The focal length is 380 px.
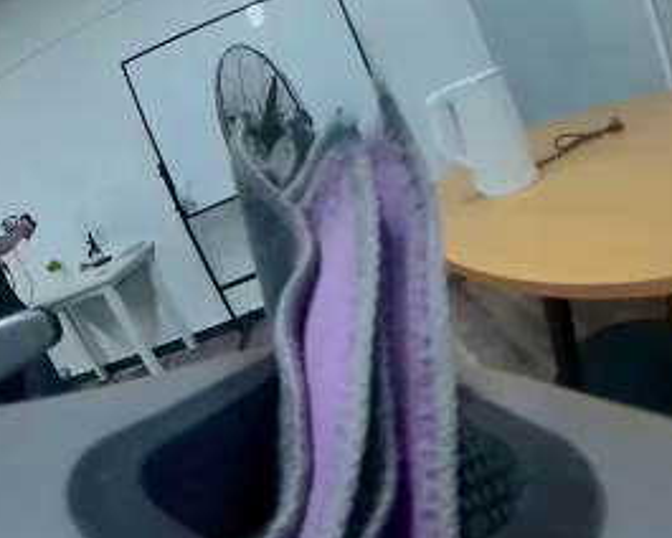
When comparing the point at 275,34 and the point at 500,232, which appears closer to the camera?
the point at 500,232

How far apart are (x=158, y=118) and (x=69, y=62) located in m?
0.90

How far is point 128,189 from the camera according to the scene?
2.20m

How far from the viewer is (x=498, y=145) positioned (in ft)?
2.38

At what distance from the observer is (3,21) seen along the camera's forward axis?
5.732 ft

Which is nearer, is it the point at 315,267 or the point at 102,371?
the point at 315,267

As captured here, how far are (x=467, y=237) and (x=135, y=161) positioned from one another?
2.15 meters

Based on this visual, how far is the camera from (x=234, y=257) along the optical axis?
233.8 cm

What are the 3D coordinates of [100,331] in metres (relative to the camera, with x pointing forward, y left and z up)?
(2.544, 1.635, -0.502)

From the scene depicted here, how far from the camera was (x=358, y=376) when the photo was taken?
7.9cm

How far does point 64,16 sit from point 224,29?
1227 millimetres

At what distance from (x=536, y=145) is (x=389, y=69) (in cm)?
130.3

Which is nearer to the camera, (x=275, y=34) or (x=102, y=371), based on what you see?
(x=275, y=34)

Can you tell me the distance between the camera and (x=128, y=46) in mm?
1885

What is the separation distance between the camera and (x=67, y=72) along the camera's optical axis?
1913 mm

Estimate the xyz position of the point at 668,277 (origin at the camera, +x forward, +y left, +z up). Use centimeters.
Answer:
(36.5, -37.7, -3.3)

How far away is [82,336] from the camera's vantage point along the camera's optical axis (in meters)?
2.53

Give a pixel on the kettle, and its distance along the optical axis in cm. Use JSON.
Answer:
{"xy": [480, 133], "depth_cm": 72.2}
